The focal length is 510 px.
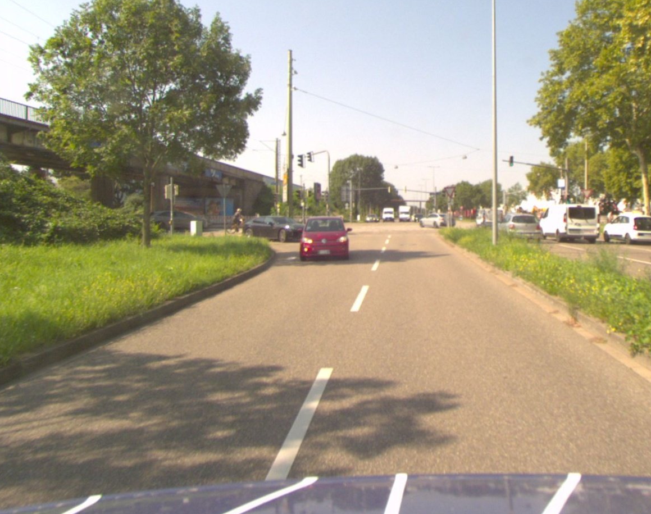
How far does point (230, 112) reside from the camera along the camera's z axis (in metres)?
16.0

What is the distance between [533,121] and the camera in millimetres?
31419

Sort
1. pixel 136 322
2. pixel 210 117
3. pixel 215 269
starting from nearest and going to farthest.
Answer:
pixel 136 322 → pixel 215 269 → pixel 210 117

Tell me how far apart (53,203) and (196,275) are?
9.53 m

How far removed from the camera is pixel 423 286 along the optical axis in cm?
1105

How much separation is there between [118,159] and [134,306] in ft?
32.4

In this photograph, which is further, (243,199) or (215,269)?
(243,199)

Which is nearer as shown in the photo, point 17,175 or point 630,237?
point 17,175

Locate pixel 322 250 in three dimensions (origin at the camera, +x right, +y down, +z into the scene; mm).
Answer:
(82, -244, 16605)

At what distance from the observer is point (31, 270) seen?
40.1 ft

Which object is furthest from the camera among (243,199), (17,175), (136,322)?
(243,199)

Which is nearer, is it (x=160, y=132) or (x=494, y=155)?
(x=494, y=155)

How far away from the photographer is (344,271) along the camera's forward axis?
14.7 m

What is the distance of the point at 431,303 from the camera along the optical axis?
29.6 ft

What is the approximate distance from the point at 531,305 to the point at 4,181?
17109 millimetres

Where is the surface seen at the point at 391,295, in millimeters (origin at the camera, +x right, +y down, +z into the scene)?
(1424, 754, 10228)

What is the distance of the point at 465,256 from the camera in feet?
58.2

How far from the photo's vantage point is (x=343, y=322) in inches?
314

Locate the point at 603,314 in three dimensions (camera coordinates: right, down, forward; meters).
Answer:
(3.51, 0.73, 6.00)

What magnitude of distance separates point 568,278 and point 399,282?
13.0 feet

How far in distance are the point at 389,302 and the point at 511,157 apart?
108 feet

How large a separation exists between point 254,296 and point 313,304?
1.72 metres

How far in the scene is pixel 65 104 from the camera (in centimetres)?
1468
